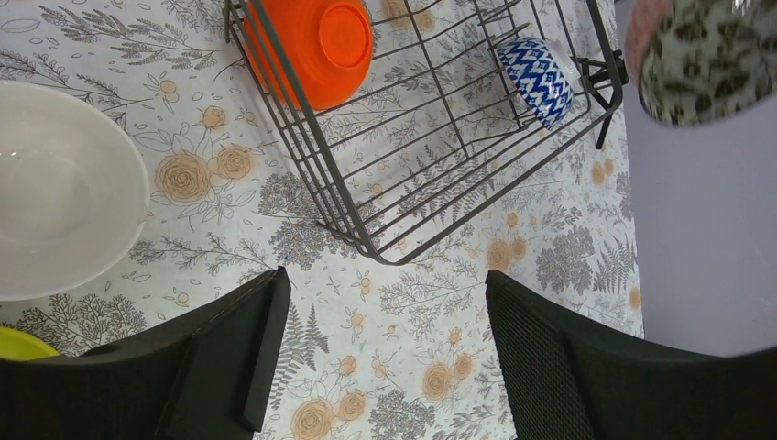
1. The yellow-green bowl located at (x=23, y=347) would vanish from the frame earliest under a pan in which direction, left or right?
right
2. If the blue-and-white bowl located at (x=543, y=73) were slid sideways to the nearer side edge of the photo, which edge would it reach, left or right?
right
